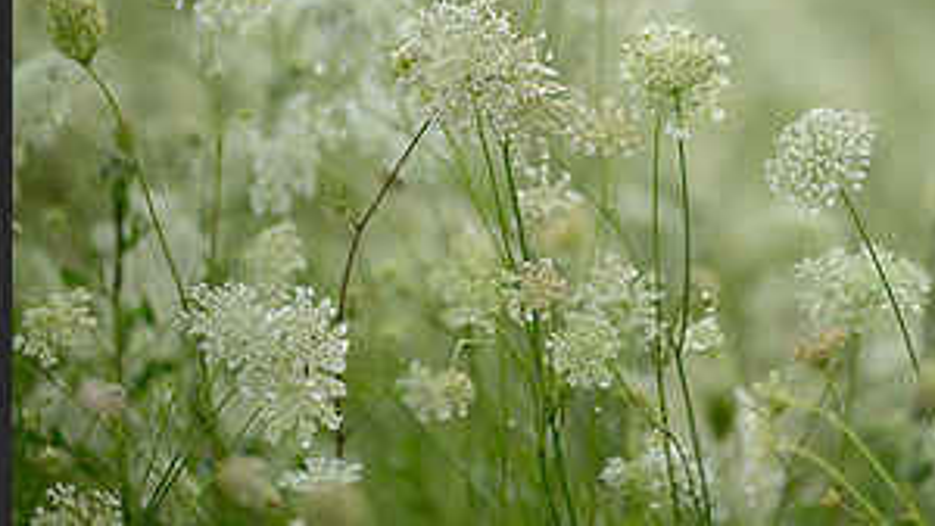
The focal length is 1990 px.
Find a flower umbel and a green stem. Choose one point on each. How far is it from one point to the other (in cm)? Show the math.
Flower umbel: at (677, 76), depth ≈ 88.4 cm
Green stem: at (908, 347), depth ≈ 86.9 cm
Offset in the image plane ≈ 15.6 cm
Depth offset = 88.4 − 86.9 = 1.5 cm
Straight-line distance = √(offset in the image plane² + depth offset²) = √(15.6² + 1.5²) = 15.7 cm
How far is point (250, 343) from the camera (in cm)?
87.3
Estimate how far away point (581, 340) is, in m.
0.90
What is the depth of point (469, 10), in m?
0.86
